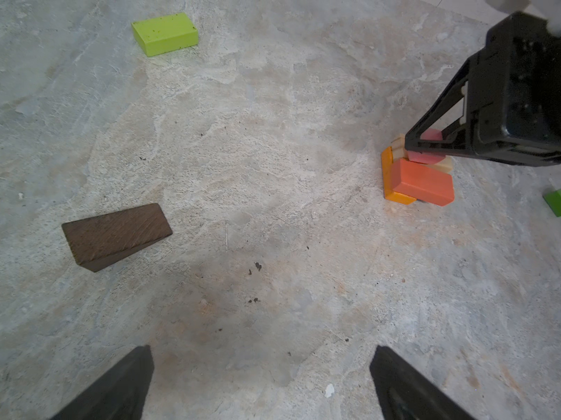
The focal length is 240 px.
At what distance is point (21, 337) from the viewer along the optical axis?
0.134 metres

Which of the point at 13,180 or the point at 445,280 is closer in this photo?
the point at 13,180

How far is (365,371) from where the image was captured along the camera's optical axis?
189 millimetres

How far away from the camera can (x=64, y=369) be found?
13.5cm

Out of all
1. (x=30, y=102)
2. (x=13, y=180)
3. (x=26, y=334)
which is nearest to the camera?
(x=26, y=334)

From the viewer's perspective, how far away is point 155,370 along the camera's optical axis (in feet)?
0.487

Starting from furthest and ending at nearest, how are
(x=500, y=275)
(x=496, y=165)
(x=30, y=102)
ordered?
(x=496, y=165)
(x=500, y=275)
(x=30, y=102)

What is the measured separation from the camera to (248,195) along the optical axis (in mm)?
220

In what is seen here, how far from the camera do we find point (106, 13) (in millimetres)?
257

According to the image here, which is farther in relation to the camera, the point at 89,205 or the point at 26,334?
the point at 89,205

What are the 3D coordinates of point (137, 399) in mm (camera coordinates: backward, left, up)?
(-74, 49, -61)

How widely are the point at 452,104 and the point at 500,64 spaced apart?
52 millimetres

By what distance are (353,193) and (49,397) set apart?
281mm

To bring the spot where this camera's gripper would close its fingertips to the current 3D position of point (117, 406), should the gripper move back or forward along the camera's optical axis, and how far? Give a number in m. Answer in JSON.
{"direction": "back", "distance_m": 0.028}

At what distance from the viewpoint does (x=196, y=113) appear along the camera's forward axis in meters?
0.239

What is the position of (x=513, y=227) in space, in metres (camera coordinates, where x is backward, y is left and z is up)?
(-0.307, -0.279, -0.021)

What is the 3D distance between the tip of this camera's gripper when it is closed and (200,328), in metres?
0.095

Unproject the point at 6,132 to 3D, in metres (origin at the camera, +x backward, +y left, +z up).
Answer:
(-0.179, 0.225, 0.060)

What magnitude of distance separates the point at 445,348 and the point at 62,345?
30.3 cm

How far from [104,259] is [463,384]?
30.6 cm

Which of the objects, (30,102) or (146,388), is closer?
(146,388)

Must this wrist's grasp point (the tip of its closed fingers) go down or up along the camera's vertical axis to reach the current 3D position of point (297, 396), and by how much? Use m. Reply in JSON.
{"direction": "down", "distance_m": 0.073}

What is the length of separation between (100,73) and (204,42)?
4.67 inches

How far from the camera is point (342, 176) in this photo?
0.261m

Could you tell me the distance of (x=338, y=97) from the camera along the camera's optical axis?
0.309 metres

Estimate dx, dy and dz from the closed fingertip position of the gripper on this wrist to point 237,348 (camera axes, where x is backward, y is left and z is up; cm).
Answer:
(-7.8, 2.4, -4.0)

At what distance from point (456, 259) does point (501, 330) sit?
7.2cm
